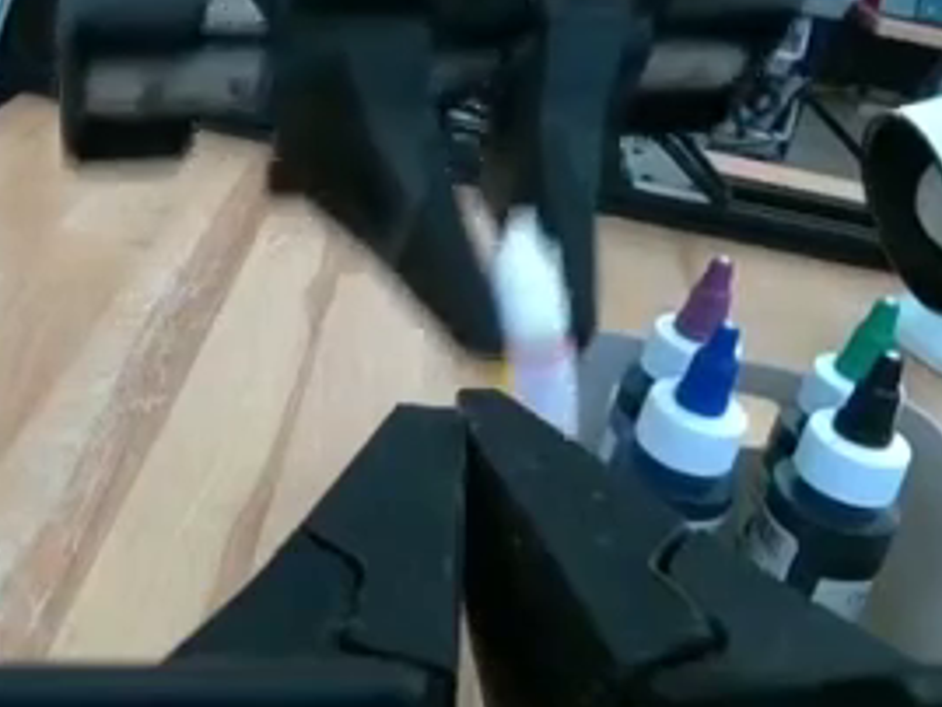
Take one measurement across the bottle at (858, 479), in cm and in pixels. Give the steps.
Physical size: about 2.9 cm
Opposite edges: (799, 450), (899, 500)
Size in the image = sqrt((899 - 799)^2 + (500 - 450)^2) = 112 px
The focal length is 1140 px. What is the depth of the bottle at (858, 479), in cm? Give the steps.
Distance from the camera = focal length * physical size / size in the image = 1140 * 2.9 / 112 = 29.5 cm
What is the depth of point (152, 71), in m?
0.26
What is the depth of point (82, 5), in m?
0.24
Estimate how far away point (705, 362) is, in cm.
30.9
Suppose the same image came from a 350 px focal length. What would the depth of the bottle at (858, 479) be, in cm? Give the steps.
Distance from the camera = focal length * physical size / size in the image = 350 * 2.9 / 112 = 9.1 cm
